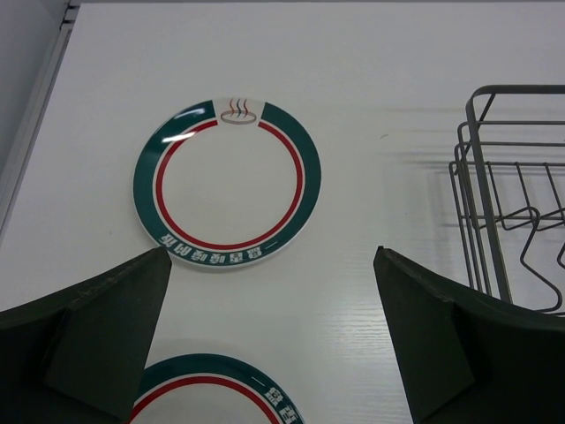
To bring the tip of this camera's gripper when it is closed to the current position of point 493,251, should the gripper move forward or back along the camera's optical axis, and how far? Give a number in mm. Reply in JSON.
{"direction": "forward", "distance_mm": 98}

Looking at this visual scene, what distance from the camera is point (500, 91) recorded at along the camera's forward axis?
289 millimetres

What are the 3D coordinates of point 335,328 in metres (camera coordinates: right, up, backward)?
(0.047, -0.108, -0.323)

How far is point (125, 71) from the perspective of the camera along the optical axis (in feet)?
1.476

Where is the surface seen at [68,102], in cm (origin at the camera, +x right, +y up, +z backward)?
(-27.5, 14.0, -43.3)

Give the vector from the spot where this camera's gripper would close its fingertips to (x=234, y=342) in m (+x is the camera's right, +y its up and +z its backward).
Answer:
(-0.041, -0.102, -0.171)

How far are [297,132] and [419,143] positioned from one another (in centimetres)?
14.2

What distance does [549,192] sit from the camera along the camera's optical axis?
37.1 cm

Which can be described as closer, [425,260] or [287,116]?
[425,260]

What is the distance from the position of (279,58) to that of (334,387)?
38.9 centimetres

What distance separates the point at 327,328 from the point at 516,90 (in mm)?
263

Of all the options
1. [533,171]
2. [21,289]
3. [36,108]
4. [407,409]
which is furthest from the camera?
[36,108]

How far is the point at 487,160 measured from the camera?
38.9cm

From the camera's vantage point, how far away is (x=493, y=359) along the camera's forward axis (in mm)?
65

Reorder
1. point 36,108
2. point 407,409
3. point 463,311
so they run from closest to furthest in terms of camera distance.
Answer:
1. point 463,311
2. point 407,409
3. point 36,108

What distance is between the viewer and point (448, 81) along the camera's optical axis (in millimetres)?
432

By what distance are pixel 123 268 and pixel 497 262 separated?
239mm

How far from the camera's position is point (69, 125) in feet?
1.374

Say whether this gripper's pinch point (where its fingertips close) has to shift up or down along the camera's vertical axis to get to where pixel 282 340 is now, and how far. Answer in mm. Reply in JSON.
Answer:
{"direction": "down", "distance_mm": 100}

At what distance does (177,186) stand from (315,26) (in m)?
0.293

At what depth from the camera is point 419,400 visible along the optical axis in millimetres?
101

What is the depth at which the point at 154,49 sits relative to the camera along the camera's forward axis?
1.523ft

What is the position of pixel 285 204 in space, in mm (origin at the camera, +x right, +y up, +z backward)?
(0, 9, -370)

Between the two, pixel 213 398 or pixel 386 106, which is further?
pixel 386 106

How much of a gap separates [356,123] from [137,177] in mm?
259

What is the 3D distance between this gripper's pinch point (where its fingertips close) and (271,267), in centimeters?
20.1

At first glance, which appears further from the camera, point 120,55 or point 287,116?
point 120,55
